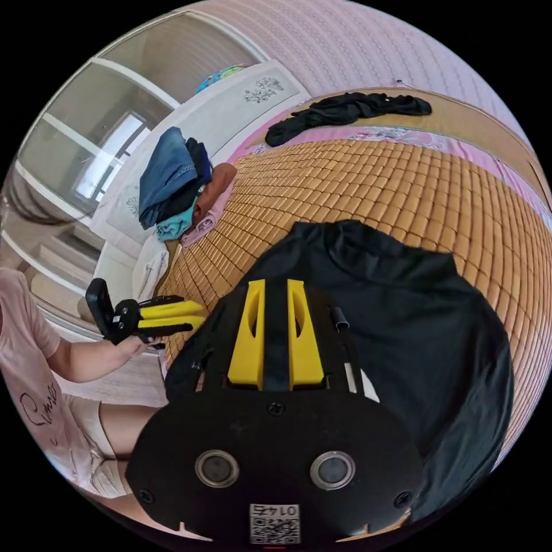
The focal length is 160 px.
Prompt: Work out how far the spot at 246,394 is from the camera's viewpoint. (Unit: cm)
Response: 4.8

Prompt: Is the gap between the camera and the spot at 306,355 smaller than 14 cm?
Response: Yes.

Prompt: which one closer to camera, the spot at 303,245 or the spot at 365,286?
Response: spot at 365,286

Prompt: So how far is the spot at 365,286 from the spot at 351,259, in cm?
Response: 4.2

Prompt: Where along the depth axis is the spot at 143,330, counting from the camera, in cm?
Response: 20.8

Prompt: Can you tell how far the spot at 335,254 is from the camera, in cm?
Response: 22.4

